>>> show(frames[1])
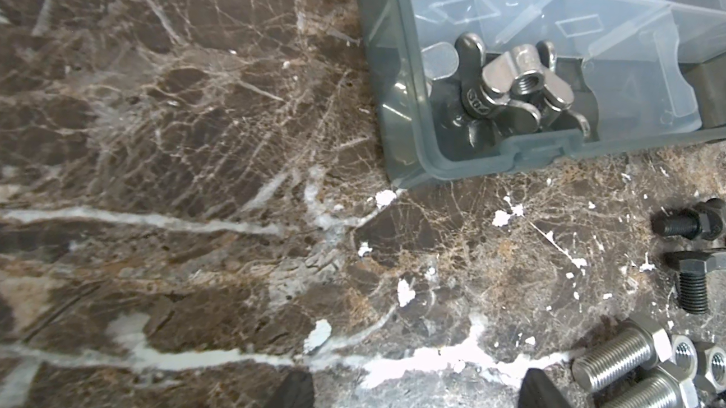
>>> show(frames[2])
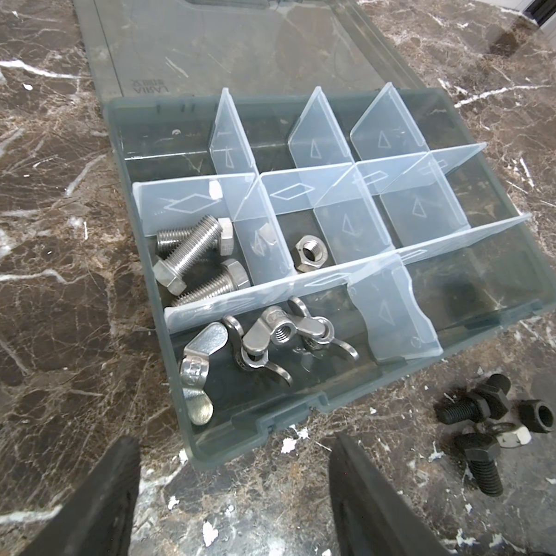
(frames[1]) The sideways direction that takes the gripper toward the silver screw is right.
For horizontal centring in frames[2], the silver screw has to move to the right.
